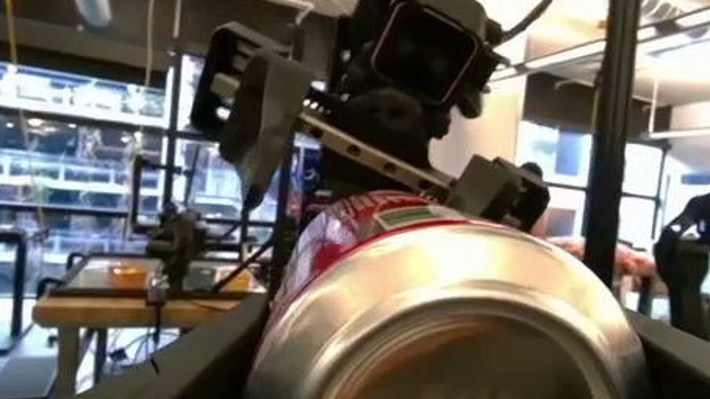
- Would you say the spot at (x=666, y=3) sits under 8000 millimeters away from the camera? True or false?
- true
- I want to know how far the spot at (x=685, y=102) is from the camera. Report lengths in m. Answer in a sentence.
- The spot at (x=685, y=102) appears at a camera distance of 5.192 meters.
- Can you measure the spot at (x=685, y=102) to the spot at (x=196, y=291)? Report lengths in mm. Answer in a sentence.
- The direct distance between the spot at (x=685, y=102) and the spot at (x=196, y=291) works out to 5406 millimeters.
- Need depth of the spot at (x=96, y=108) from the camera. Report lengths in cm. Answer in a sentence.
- From the viewpoint of this photo, the spot at (x=96, y=108) is 433.8 centimeters away.
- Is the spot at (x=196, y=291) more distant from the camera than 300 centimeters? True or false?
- false
